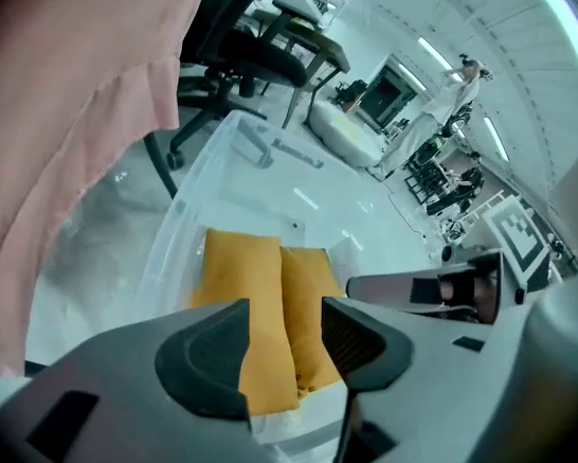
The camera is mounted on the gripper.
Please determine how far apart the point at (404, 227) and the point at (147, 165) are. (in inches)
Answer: 82.2 in.
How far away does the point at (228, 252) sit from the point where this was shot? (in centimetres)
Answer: 31.8 cm.
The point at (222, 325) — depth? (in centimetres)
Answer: 6.4 cm.
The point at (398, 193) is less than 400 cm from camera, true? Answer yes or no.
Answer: Yes.
